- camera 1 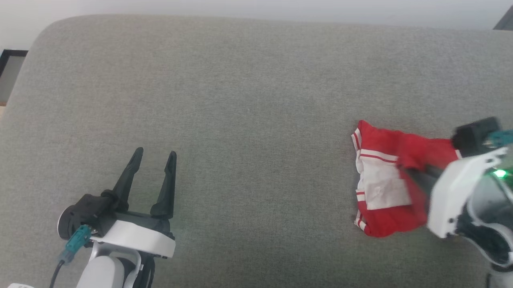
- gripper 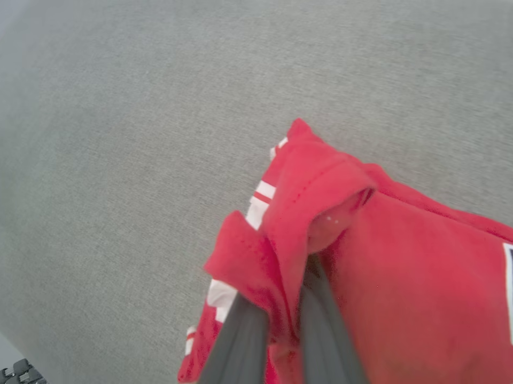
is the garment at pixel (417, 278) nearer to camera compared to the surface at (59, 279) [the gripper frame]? Yes
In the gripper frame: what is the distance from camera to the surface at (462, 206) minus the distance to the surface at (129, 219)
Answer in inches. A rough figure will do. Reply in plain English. Just about -3 in.
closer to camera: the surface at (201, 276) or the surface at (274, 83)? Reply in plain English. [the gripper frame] The surface at (201, 276), it seems.
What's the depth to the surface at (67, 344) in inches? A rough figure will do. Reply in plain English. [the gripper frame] 9 in, roughly.
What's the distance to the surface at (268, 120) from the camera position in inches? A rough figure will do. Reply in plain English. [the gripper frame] The camera is 9 in from the surface at (268, 120).
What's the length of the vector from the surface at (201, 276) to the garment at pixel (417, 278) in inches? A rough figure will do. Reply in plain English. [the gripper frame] The distance is about 6 in.
